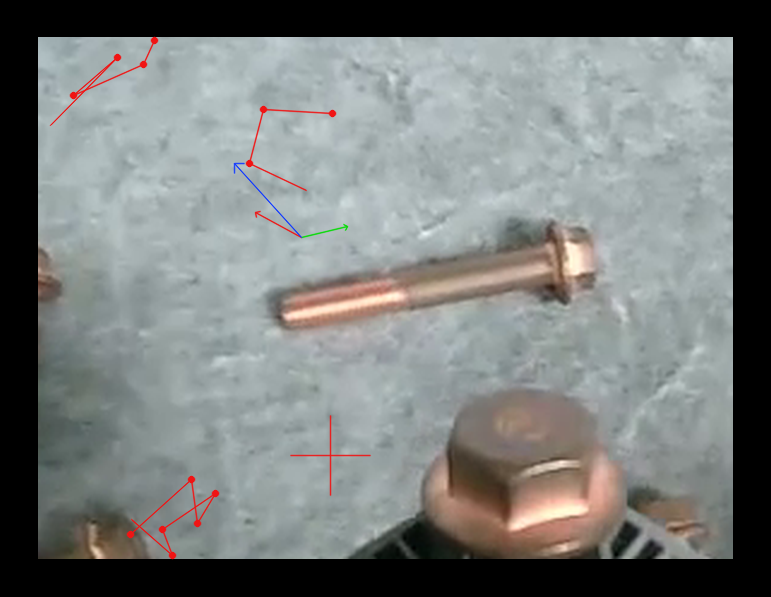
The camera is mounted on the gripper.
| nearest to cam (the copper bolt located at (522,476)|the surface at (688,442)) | copper bolt located at (522,476) |
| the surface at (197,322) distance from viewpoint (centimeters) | 26.3 |
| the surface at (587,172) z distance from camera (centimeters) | 27.9 |
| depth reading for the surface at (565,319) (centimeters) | 26.4 |
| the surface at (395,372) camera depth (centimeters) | 25.9 |
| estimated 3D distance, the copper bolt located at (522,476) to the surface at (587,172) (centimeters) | 18.0 |
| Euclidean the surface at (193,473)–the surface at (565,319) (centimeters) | 9.5 |
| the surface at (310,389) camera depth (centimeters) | 25.8 |
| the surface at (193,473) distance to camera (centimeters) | 25.0 |
